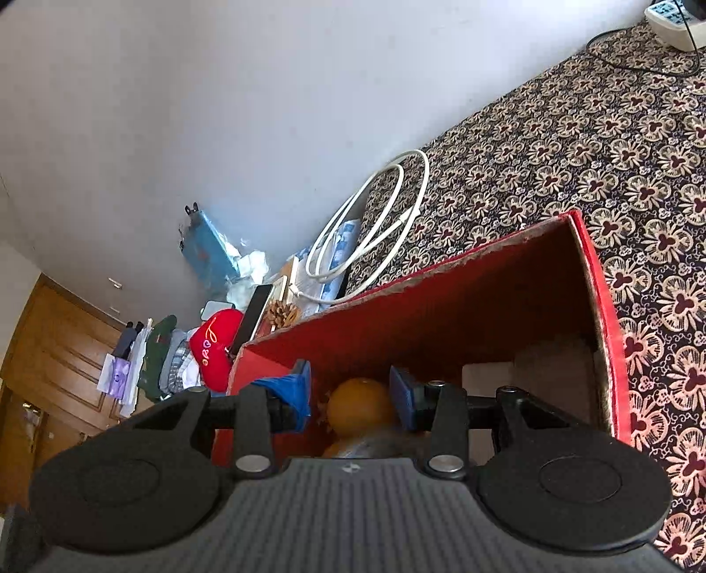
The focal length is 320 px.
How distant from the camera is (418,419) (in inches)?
3.62

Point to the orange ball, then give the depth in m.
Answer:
(357,405), 0.235 m

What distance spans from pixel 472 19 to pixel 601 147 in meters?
0.260

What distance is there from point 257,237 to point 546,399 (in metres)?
0.766

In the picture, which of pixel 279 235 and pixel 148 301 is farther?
pixel 148 301

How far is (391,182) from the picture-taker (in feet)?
1.714

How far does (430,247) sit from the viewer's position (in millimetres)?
364

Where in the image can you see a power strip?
(675, 22)

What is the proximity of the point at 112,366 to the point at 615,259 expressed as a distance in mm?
1341

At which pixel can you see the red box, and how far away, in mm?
(441,318), 180 mm

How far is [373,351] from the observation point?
0.239 metres

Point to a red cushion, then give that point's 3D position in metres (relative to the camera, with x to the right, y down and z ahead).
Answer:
(216, 352), at (-0.294, 0.139, 0.660)

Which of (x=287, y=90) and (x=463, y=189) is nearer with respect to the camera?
(x=463, y=189)

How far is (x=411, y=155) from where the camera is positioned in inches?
20.13

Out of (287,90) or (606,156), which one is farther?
(287,90)

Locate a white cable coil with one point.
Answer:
[375,220]

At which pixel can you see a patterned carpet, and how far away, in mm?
[573, 132], 259 mm

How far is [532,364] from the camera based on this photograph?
18.2cm

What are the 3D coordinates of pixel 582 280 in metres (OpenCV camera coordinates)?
(0.105, -0.004, 0.125)

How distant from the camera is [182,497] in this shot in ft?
0.142

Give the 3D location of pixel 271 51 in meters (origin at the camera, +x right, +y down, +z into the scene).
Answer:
(-0.129, -0.374, 0.408)

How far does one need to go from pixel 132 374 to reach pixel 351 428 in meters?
1.057

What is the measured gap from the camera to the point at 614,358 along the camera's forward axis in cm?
6.8
